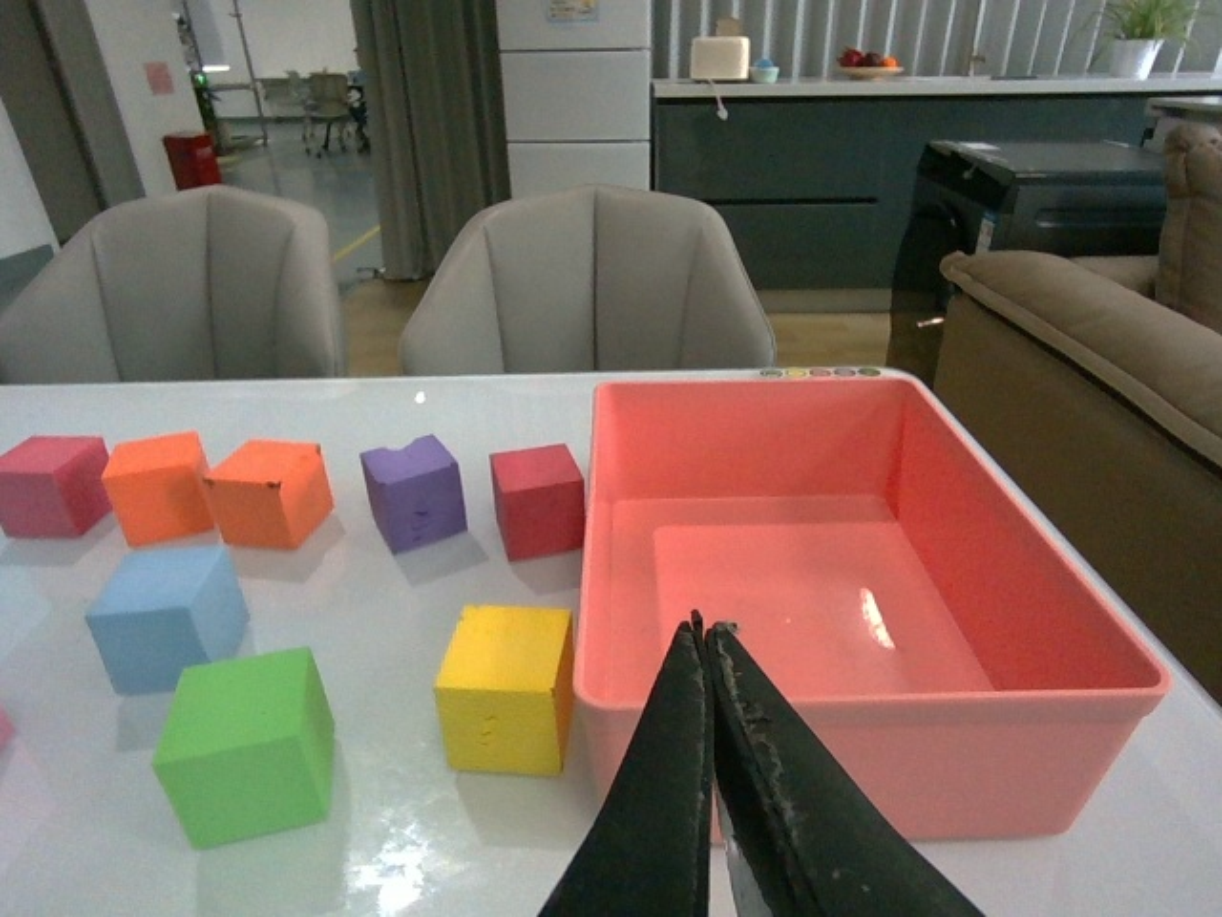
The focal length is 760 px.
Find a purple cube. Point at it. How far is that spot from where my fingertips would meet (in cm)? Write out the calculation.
Where the fingertips would meet: pixel (671, 638), depth ≈ 10.0 cm
Purple cube: pixel (413, 482), depth ≈ 54.6 cm
Ahead = object depth − fingertip depth = 54.6 − 10.0 = 44.6 cm
Right of the fingertips ≈ -15.0 cm
Down from the fingertips ≈ -1.2 cm
Straight-line distance = √(ahead² + right² + down²) = √(44.6² + (-15.0)² + (-1.2)²) = 47.1 cm
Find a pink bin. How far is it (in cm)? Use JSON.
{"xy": [825, 514], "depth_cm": 59.8}
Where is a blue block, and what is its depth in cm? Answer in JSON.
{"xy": [172, 612], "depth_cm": 42.2}
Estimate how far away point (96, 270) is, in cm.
104.9
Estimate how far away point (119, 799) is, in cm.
39.0
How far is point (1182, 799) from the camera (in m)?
0.379
